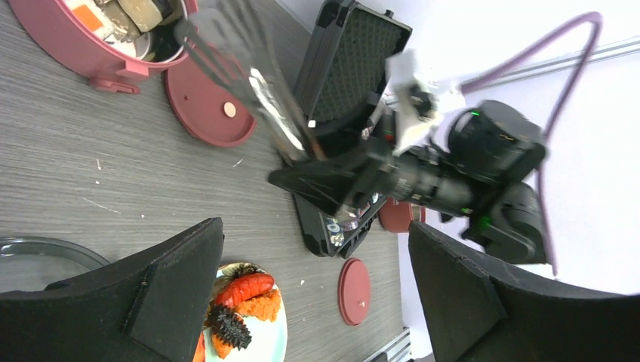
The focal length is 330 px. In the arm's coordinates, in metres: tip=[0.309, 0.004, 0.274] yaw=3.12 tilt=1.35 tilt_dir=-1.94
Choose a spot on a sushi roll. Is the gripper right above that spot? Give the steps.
Sushi roll: at (143, 16)
Spot straight below the gripper: (74, 249)
Gap right in the image ~ 0.007 m
Gap up in the image ~ 0.241 m
Image right, in the arm's axes = (cos(yaw), sin(yaw)) = (cos(3.12), sin(3.12)) = (-1.000, 0.022)
Image up, in the arm's axes = (-sin(yaw), cos(yaw)) = (-0.022, -1.000)
Move = gap right * image right + gap up * image up = 0.007 * (-1.000, 0.022) + 0.241 * (-0.022, -1.000) = (-0.012, -0.241) m
Goal = tip + move = (0.309, 0.004) + (-0.012, -0.241) = (0.297, -0.237) m
Length of the move = sqrt((-0.012)**2 + (-0.241)**2) = 0.241 m
Lined up (within 0.02 m)? 0.241 >= 0.02, so no
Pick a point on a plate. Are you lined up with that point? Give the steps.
Plate: at (267, 343)
Spot straight below the gripper: (74, 249)
Gap right in the image ~ 0.260 m
Gap up in the image ~ -0.111 m
Image right, in the arm's axes = (cos(yaw), sin(yaw)) = (cos(3.12), sin(3.12)) = (-1.000, 0.022)
Image up, in the arm's axes = (-sin(yaw), cos(yaw)) = (-0.022, -1.000)
Move = gap right * image right + gap up * image up = 0.260 * (-1.000, 0.022) + (-0.111) * (-0.022, -1.000) = (-0.258, 0.117) m
Goal = tip + move = (0.309, 0.004) + (-0.258, 0.117) = (0.051, 0.121) m
Length of the move = sqrt((-0.258)**2 + 0.117**2) = 0.283 m
Lined up (within 0.02 m)? 0.283 >= 0.02, so no
